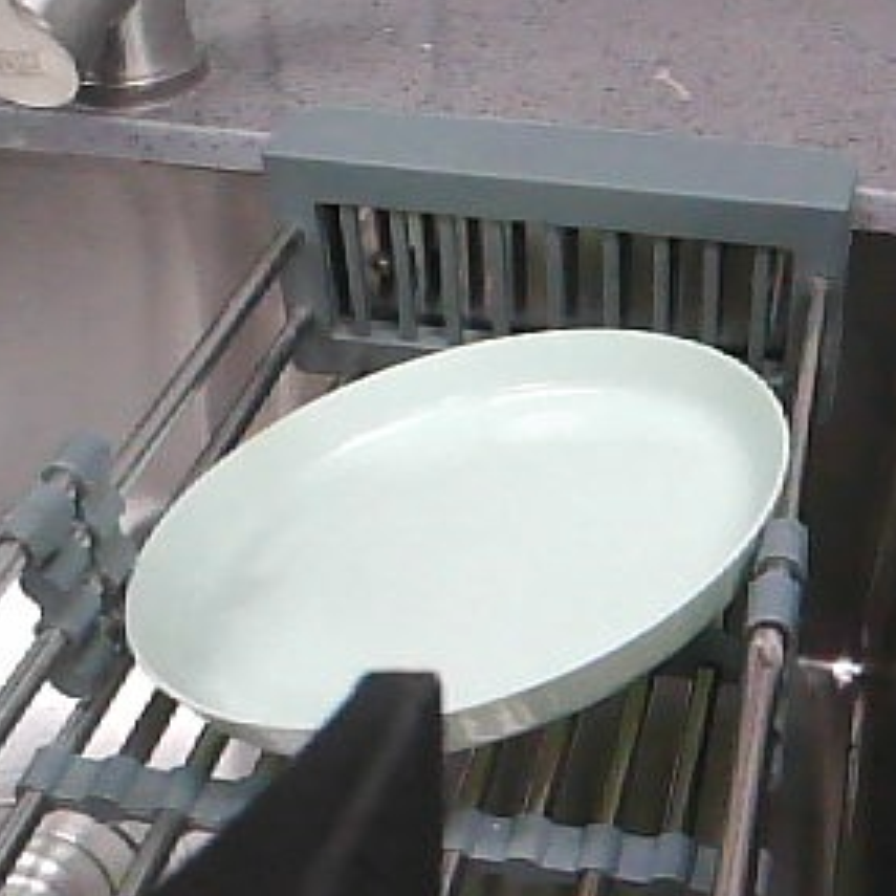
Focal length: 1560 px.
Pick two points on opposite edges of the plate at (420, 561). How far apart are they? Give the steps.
Actual size ≈ 17.6 cm
Opposite edges: (136, 656), (786, 440)
Apparent size = √((786 - 136)² + (656 - 440)²) = 685 px
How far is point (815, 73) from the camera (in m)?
0.574
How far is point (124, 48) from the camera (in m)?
0.533
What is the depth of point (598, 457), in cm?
46.5
